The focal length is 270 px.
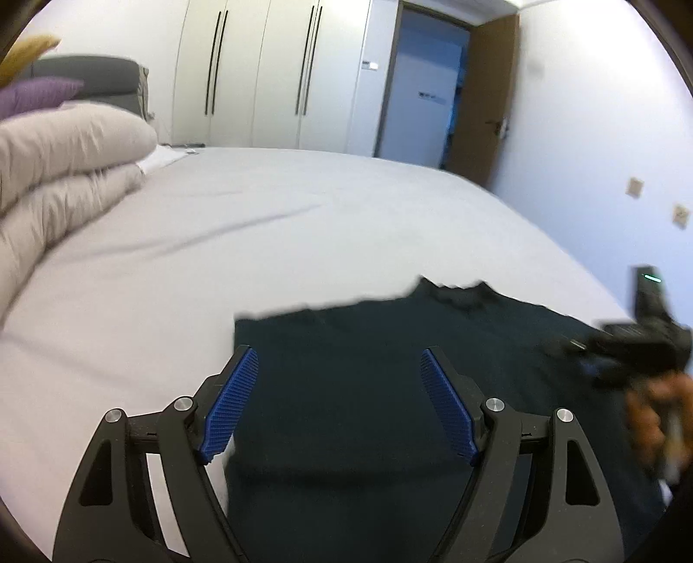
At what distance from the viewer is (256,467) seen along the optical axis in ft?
0.458

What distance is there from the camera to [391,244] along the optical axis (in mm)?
471

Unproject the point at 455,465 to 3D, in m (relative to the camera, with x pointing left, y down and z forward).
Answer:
(-0.084, 0.133, 0.153)

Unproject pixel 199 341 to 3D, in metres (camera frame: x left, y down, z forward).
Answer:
(0.138, 0.056, 0.233)

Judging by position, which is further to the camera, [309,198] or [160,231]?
[309,198]

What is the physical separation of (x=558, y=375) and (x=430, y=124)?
3512 millimetres

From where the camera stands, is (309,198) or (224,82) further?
(224,82)

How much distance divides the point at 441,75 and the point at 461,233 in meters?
3.290

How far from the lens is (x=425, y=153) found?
3.056m

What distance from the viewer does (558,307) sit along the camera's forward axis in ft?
1.221

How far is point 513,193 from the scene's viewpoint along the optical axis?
1.800 meters

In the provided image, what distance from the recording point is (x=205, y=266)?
33.8 centimetres

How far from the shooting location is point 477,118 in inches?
81.76

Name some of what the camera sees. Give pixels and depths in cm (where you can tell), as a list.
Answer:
- folded beige duvet (65, 165)
- open door (485, 100): 189.0 cm
- dark green knitted garment (381, 347): 25.1 cm
- white bed (260, 225): 46.6 cm

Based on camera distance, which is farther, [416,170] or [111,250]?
[416,170]

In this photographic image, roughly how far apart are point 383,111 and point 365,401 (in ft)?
9.847

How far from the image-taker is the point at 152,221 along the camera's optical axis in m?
0.428

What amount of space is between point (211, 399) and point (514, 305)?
0.405 metres
